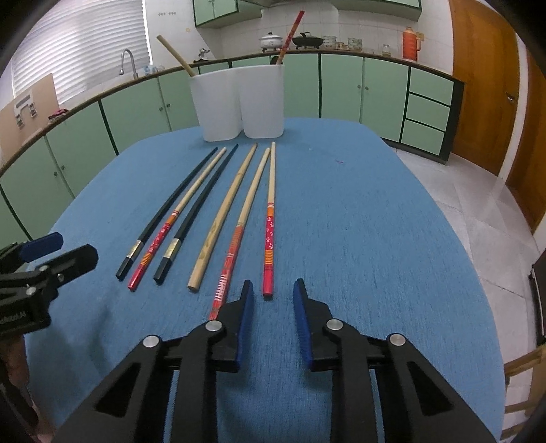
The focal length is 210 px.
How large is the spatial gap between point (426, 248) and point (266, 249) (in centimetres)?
13.0

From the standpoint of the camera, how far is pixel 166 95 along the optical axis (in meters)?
1.199

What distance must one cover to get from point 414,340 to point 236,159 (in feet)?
0.879

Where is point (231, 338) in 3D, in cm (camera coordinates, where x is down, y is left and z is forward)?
(4.1, 1.6, 7.3)

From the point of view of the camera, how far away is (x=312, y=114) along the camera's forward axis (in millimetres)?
1653

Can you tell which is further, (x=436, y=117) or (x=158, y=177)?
(x=436, y=117)

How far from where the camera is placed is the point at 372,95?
1.259 meters

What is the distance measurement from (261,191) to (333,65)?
1.724 meters

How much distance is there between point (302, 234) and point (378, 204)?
8.4 centimetres

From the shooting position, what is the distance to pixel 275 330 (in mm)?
109

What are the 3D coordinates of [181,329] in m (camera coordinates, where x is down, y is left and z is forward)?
(0.060, 0.056, 0.110)

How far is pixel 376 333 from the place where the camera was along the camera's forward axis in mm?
100

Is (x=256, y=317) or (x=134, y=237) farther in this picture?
(x=134, y=237)

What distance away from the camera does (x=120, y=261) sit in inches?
5.96

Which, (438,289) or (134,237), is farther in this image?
(134,237)

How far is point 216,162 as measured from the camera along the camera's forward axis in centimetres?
25.8

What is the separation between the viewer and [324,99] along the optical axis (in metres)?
1.495

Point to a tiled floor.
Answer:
[478, 204]
